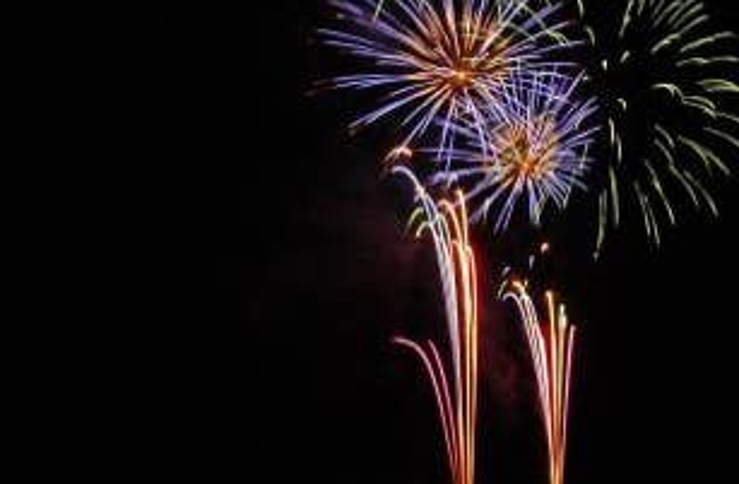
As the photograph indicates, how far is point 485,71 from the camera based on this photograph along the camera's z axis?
24.3m

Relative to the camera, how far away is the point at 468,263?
2634cm

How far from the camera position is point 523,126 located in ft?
85.1

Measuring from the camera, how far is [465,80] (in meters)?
24.4

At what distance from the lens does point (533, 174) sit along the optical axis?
85.6 feet
